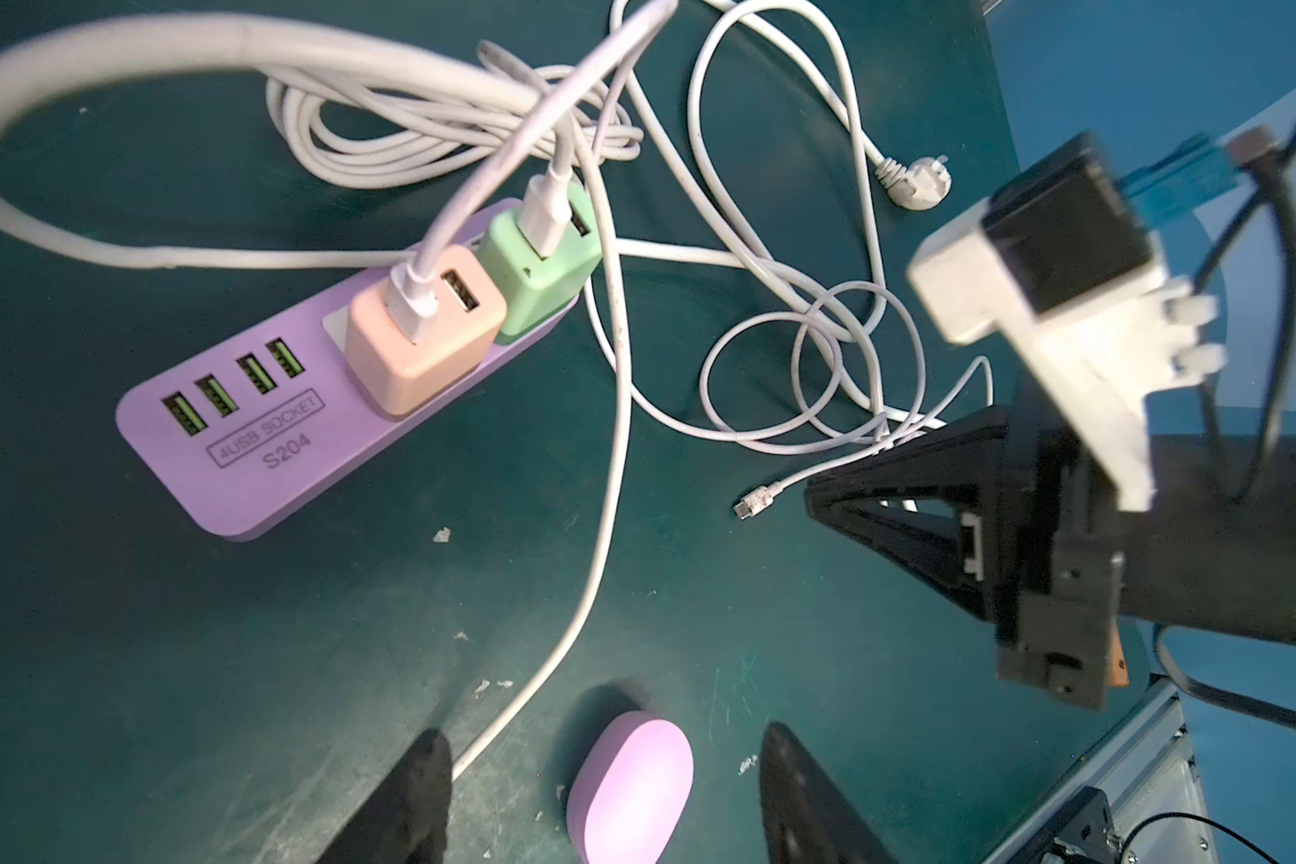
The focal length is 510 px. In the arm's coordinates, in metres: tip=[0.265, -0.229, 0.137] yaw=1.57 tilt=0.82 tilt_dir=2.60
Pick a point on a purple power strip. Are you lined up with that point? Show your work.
Purple power strip: at (243, 469)
Going straight down, the gripper lands at: (451, 644)
Error right in the image ~ -0.071 m
Error up in the image ~ 0.056 m
Image right, in the arm's axes = (cos(yaw), sin(yaw)) = (cos(1.57), sin(1.57)) = (0.001, 1.000)
Image up, in the arm's axes = (-sin(yaw), cos(yaw)) = (-1.000, 0.001)
Move = error right * image right + error up * image up = -0.071 * (0.001, 1.000) + 0.056 * (-1.000, 0.001) = (-0.056, -0.071) m
Goal = tip + move = (0.265, -0.229) + (-0.056, -0.071) = (0.209, -0.300) m
Length of the move = sqrt((-0.056)**2 + (-0.071)**2) = 0.090 m
Lined up (within 0.02 m)? 0.090 >= 0.02, so no
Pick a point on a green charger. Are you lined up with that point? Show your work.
Green charger: at (540, 284)
Going straight down, the gripper lands at: (451, 644)
Error right in the image ~ 0.004 m
Error up in the image ~ 0.107 m
Image right, in the arm's axes = (cos(yaw), sin(yaw)) = (cos(1.57), sin(1.57)) = (0.001, 1.000)
Image up, in the arm's axes = (-sin(yaw), cos(yaw)) = (-1.000, 0.001)
Move = error right * image right + error up * image up = 0.004 * (0.001, 1.000) + 0.107 * (-1.000, 0.001) = (-0.107, 0.004) m
Goal = tip + move = (0.265, -0.229) + (-0.107, 0.004) = (0.158, -0.225) m
Length of the move = sqrt((-0.107)**2 + 0.004**2) = 0.107 m
Lined up (within 0.02 m)? 0.107 >= 0.02, so no
